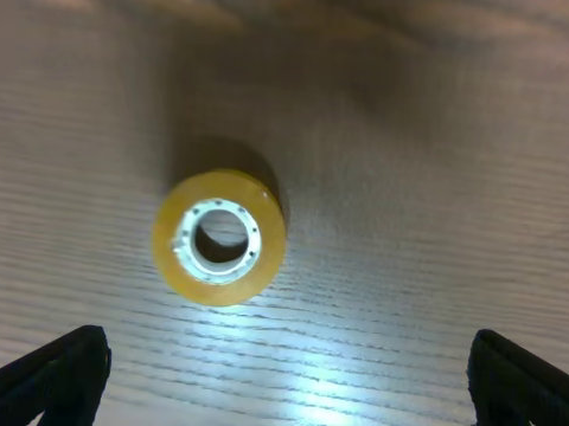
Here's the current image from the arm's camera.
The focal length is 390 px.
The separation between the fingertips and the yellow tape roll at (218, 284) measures 6.6 centimetres.
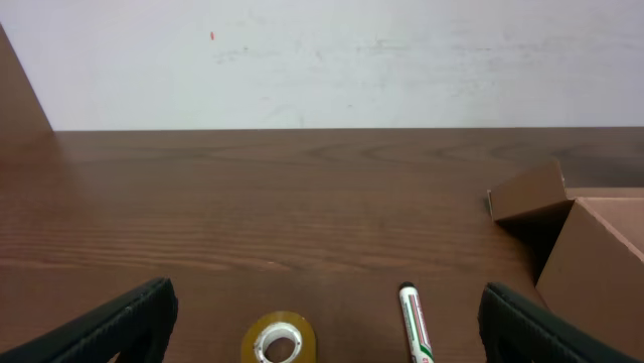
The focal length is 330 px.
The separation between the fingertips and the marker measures 19.9 centimetres.
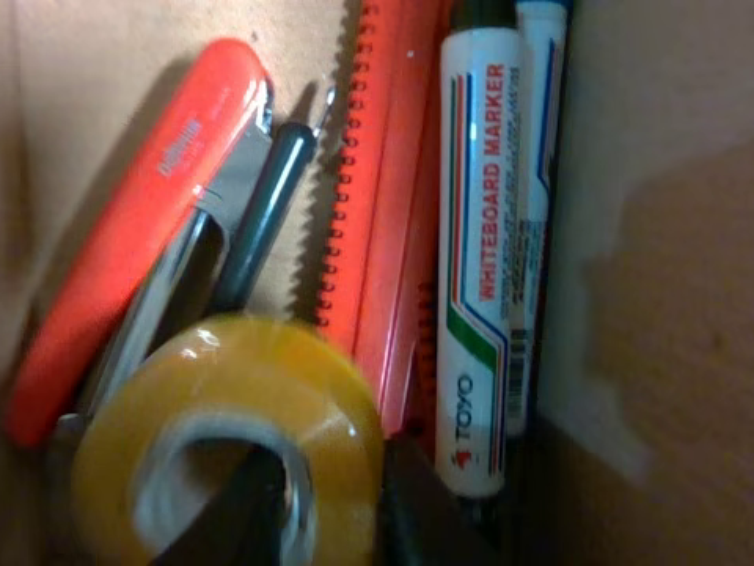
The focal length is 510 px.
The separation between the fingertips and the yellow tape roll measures 2.4 centimetres.
